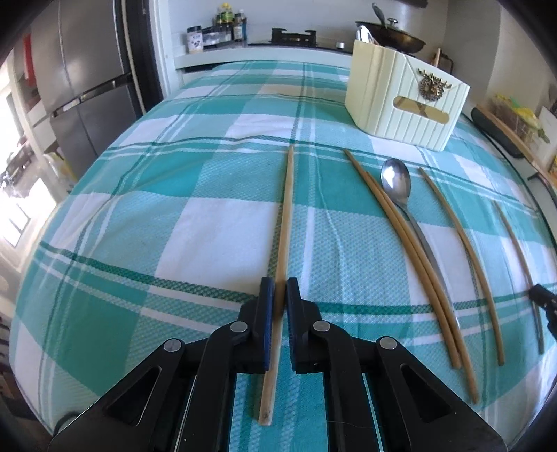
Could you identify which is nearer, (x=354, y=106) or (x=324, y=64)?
(x=354, y=106)

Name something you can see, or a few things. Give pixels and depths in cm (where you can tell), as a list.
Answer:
- spoon [397, 181]: 16.9 cm
- single chopstick [470, 250]
- fridge [87, 87]
- cream holder [407, 101]: 19.6 cm

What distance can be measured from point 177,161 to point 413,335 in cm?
25.6

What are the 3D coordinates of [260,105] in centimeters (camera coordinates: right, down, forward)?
(-2.4, -19.0, 28.9)

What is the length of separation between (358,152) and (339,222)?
0.356 ft

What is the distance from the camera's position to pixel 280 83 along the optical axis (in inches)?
14.61

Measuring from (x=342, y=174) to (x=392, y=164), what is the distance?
0.05m

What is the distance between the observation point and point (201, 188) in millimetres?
177

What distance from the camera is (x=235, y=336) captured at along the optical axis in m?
0.07

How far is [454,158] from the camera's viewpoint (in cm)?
24.4

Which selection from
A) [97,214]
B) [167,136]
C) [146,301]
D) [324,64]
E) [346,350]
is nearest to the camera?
[346,350]

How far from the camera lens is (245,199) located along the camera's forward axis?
0.17m

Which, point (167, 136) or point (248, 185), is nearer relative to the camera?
point (248, 185)

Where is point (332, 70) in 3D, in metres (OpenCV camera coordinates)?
(0.164, -0.470, 0.488)

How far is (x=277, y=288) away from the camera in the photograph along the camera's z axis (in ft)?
0.41

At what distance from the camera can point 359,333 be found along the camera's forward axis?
0.11m

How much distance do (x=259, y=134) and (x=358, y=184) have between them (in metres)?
0.13

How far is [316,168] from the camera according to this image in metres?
0.20
